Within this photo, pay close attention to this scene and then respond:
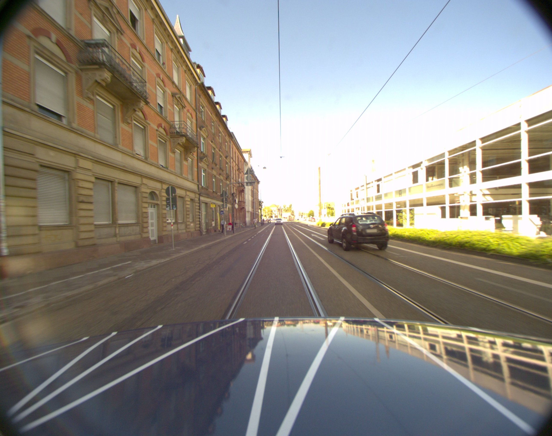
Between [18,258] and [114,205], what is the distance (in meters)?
3.87

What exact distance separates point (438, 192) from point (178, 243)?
64.4 feet

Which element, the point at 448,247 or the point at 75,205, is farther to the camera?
the point at 448,247

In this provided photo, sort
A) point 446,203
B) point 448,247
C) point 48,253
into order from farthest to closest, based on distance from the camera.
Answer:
point 446,203
point 448,247
point 48,253

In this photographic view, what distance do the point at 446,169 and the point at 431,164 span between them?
1.72 meters

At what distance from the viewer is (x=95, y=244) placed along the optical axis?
7.99m

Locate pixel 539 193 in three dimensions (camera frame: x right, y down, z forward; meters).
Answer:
(19.06, -1.91, 14.05)

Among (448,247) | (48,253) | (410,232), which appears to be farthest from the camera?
(410,232)

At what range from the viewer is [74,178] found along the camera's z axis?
712 centimetres

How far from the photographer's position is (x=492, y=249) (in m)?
6.80

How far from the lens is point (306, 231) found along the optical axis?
68.9 feet

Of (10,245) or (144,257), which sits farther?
(144,257)

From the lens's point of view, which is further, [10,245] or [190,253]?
[190,253]

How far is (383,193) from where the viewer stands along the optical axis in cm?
2265

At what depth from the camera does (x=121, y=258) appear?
8.59 m

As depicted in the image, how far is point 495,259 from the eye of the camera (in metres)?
6.48

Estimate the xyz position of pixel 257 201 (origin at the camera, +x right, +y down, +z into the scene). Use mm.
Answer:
(-6810, -6222, 66113)

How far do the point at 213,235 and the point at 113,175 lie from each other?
1157 cm

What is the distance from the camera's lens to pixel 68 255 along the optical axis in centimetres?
691

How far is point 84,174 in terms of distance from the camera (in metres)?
7.54

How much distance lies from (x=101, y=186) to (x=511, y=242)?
52.3 ft

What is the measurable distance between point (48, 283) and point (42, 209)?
2.71 meters

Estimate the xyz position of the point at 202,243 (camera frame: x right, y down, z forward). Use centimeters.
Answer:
(-534, 164, 1383)
